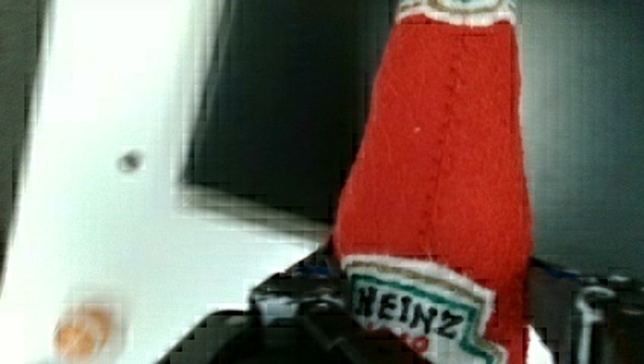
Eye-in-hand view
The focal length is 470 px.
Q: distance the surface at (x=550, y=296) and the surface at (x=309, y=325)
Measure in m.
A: Approximately 0.076 meters
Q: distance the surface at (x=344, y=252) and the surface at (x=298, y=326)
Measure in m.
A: Approximately 0.037 meters
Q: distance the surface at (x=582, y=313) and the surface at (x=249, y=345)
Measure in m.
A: Approximately 0.083 meters
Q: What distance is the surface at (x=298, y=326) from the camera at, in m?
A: Approximately 0.105 meters
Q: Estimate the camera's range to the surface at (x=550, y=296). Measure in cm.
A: Approximately 13.6 centimeters
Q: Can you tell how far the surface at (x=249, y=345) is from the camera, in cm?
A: Approximately 9.8 centimeters
